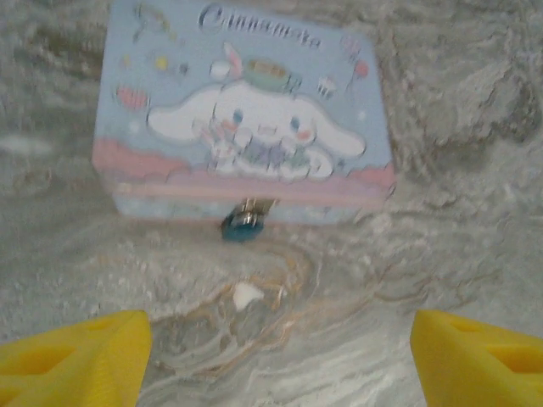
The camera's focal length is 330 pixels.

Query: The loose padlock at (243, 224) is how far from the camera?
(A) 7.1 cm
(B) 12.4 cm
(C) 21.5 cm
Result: C
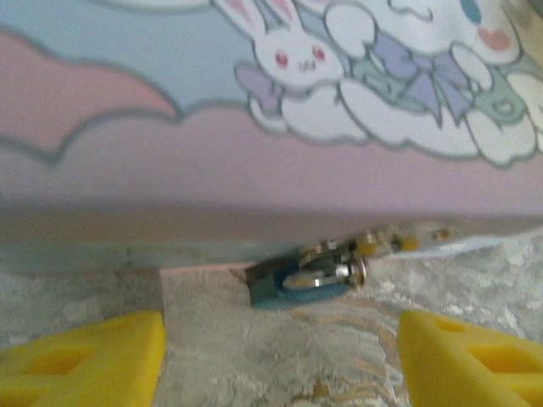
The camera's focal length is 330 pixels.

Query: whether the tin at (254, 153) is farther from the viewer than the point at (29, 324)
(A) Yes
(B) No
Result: B
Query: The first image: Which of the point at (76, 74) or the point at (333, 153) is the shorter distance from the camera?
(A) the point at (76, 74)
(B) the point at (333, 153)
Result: B
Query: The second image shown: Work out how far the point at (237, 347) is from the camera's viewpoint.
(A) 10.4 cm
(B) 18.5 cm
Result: A
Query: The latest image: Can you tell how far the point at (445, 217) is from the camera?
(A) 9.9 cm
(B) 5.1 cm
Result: B
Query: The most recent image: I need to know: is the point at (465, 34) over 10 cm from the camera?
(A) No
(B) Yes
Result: A
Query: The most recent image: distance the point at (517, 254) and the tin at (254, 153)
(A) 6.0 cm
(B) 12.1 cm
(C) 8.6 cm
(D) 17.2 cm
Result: D
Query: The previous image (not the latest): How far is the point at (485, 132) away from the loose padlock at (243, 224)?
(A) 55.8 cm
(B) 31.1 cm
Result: B
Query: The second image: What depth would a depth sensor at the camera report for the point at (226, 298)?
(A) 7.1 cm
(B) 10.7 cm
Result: B
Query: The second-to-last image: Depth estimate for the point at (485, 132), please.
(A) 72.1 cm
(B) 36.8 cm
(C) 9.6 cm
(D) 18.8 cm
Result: B
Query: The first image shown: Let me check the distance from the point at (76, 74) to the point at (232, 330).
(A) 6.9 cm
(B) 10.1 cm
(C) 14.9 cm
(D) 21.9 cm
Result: D
